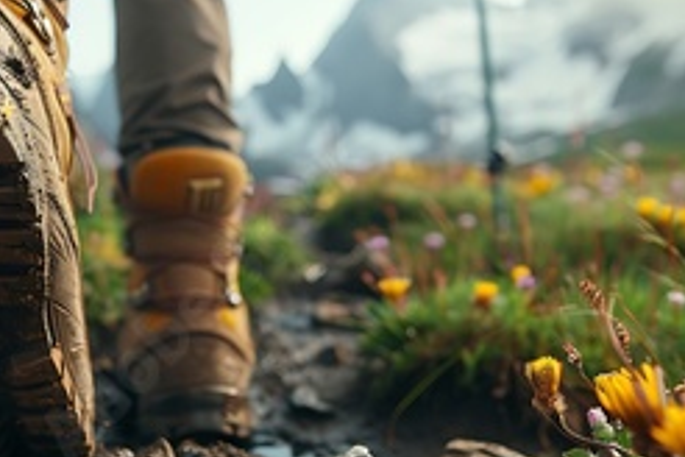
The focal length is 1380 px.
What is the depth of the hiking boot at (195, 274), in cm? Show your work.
Edge pixels: (186, 147), (186, 436)
True size ≈ 21.1 cm
Apparent size = 436 - 147 = 289 px
Distance from the camera = focal length · true size / apparent size = 1380 · 21.1 / 289 = 100.8 cm
